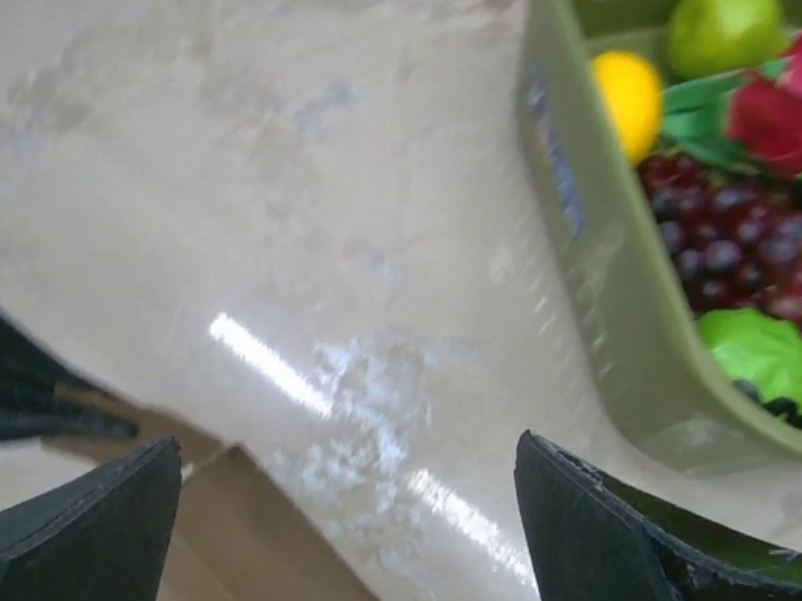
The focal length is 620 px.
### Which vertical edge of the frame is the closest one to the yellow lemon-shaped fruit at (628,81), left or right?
right

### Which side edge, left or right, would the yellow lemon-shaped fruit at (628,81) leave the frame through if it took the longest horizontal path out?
left

